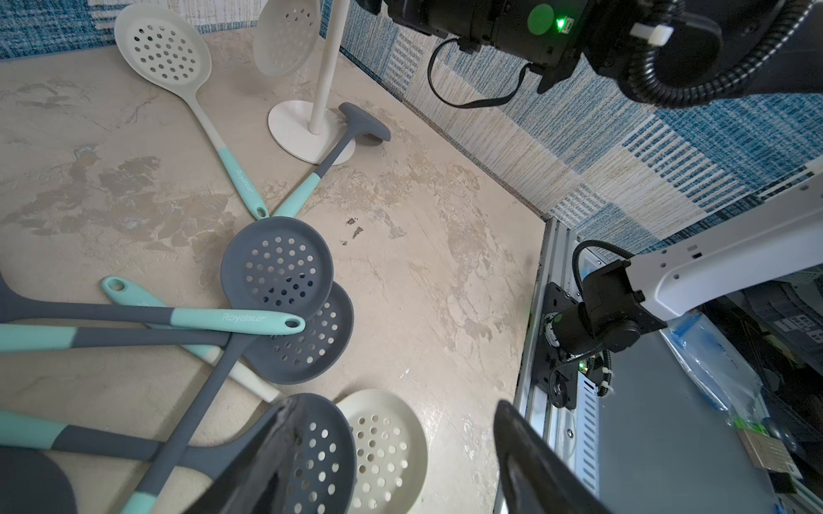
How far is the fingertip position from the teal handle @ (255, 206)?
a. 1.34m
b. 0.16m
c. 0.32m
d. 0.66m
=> c.
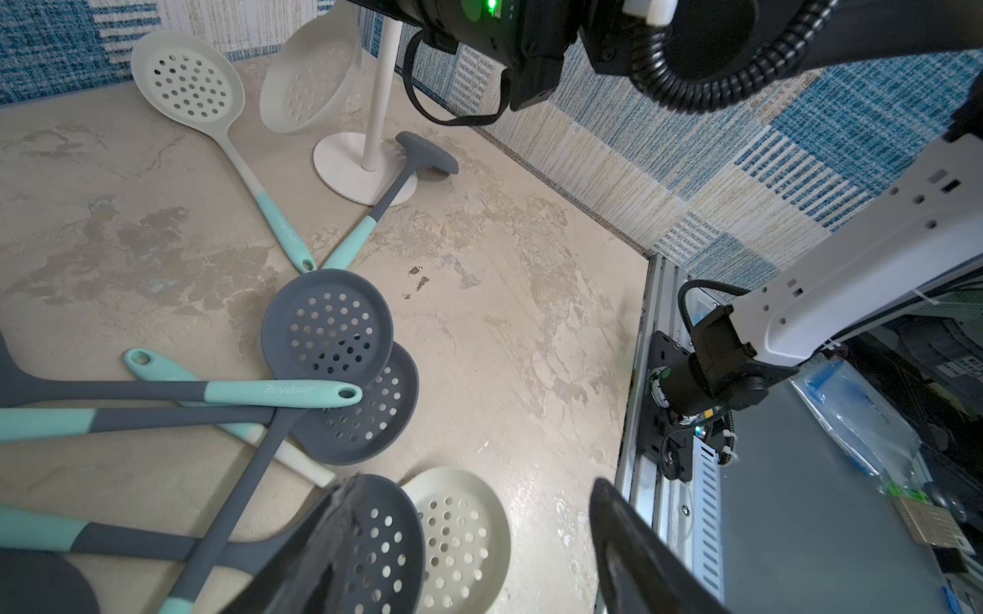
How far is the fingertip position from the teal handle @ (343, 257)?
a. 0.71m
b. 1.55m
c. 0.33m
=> c.
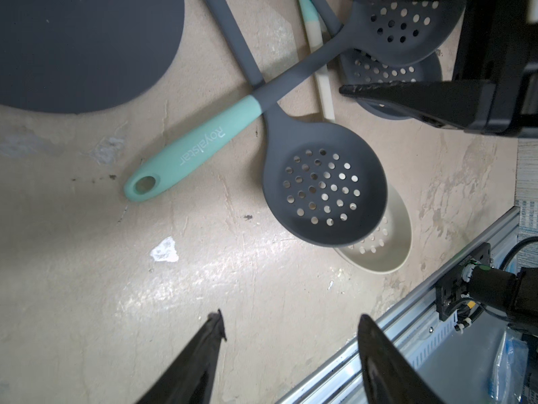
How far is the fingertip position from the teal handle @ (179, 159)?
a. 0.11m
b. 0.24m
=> a.
